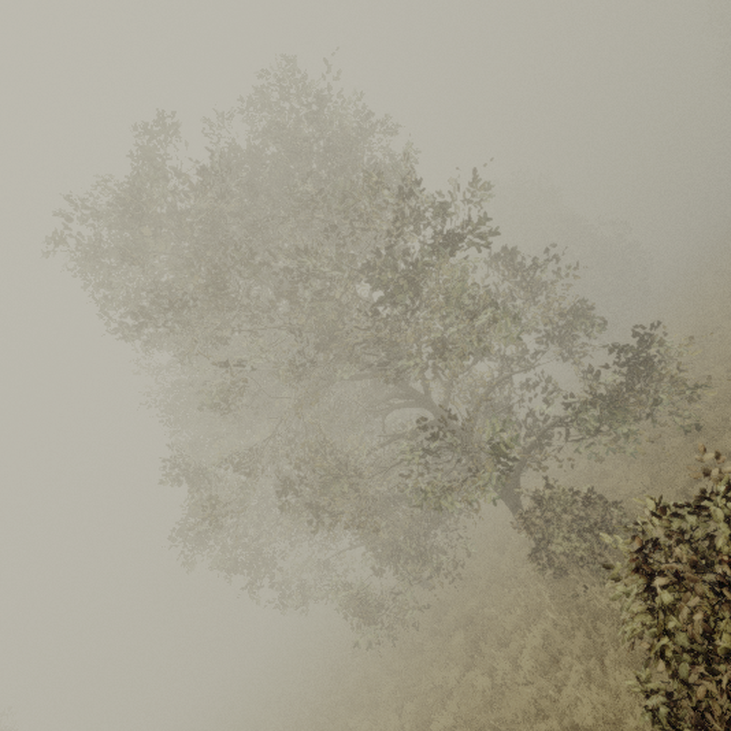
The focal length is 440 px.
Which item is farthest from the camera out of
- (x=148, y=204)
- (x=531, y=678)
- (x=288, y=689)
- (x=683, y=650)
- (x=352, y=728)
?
(x=288, y=689)

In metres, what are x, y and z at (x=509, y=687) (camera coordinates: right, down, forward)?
(3.15, 7.12, 10.27)

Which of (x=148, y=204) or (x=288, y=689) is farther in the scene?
(x=288, y=689)

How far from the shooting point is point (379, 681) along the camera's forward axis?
1630cm

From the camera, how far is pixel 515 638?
1092 cm

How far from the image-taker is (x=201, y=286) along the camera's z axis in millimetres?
10114

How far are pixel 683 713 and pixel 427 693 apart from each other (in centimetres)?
942

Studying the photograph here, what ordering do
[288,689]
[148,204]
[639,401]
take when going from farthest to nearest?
[288,689], [639,401], [148,204]

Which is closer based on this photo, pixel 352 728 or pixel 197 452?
pixel 352 728

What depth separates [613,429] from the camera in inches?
468

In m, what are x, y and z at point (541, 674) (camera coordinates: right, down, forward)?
(3.63, 6.41, 9.70)

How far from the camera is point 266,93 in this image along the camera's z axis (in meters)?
15.2

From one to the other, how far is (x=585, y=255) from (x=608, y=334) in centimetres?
747

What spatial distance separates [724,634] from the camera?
4.31m

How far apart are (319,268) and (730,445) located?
1059 cm

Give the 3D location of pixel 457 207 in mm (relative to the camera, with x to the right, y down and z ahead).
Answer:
(2051, -3617, 9931)

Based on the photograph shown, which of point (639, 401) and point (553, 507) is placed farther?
point (639, 401)
